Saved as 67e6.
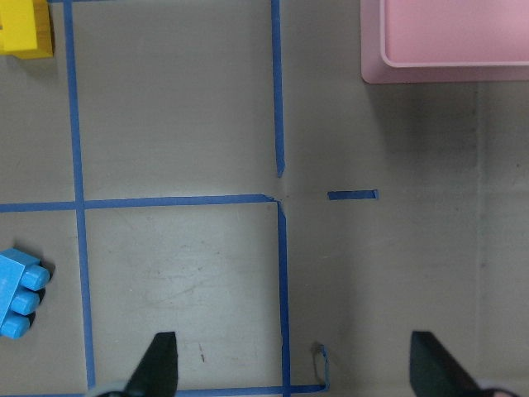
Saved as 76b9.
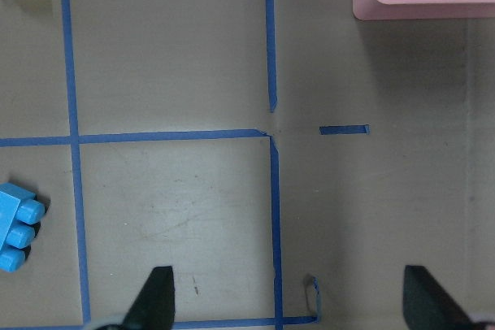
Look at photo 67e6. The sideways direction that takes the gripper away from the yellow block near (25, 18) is right.
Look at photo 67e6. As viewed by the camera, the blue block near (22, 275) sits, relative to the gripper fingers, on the left.
